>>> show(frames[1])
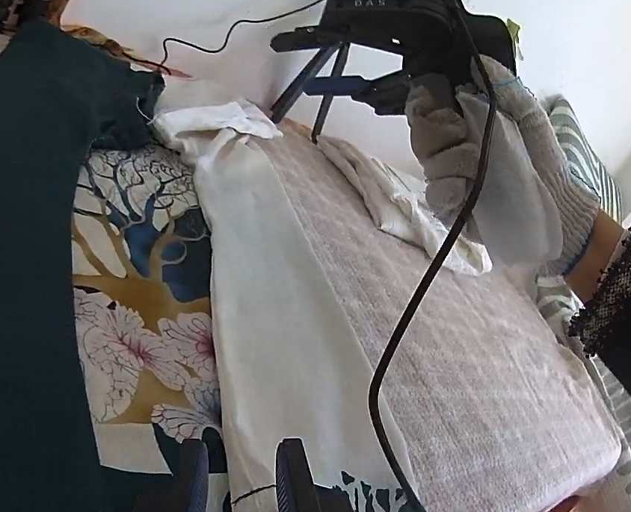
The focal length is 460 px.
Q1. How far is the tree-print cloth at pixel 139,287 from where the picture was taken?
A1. 8.1 inches

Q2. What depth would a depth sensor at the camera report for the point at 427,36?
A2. 11.2 inches

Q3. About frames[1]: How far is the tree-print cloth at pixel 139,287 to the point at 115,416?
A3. 3.0 inches

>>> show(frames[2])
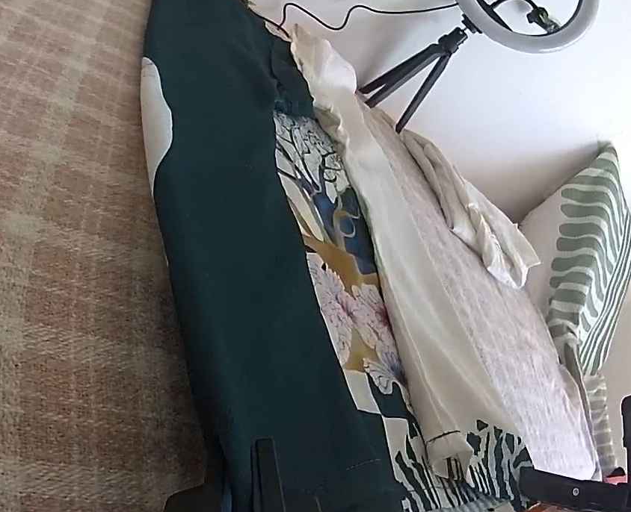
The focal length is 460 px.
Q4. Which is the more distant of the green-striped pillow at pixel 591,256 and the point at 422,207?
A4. The green-striped pillow at pixel 591,256

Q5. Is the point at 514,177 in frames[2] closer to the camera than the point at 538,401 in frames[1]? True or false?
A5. False

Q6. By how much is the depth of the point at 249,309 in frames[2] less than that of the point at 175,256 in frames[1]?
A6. 2.7 inches

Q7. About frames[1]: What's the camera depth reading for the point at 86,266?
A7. 7.7 inches

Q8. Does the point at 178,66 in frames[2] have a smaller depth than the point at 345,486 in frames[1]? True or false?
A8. False

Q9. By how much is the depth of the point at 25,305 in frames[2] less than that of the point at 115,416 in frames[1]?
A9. 1.3 inches

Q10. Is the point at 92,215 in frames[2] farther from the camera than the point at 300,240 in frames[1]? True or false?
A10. False

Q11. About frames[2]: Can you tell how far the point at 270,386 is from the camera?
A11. 6.1 inches

